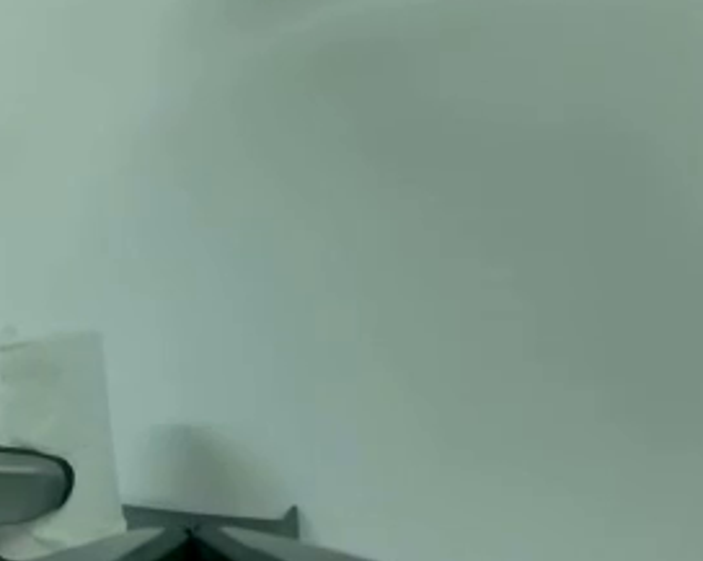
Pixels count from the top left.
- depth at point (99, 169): 25 cm
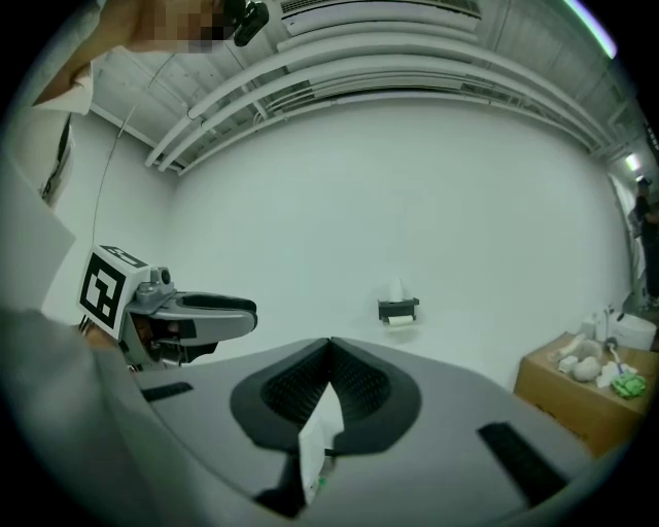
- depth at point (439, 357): 58 cm
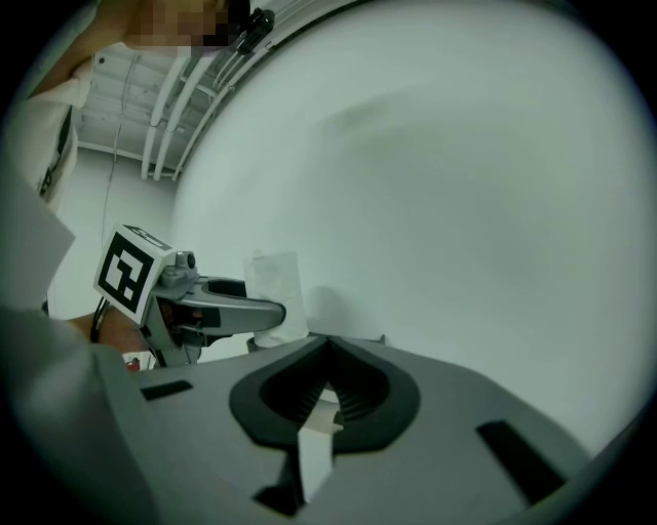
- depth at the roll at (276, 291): 15 cm
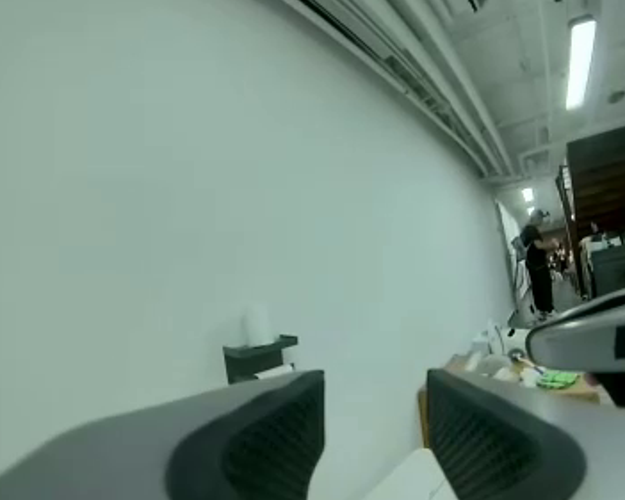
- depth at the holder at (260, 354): 64 cm
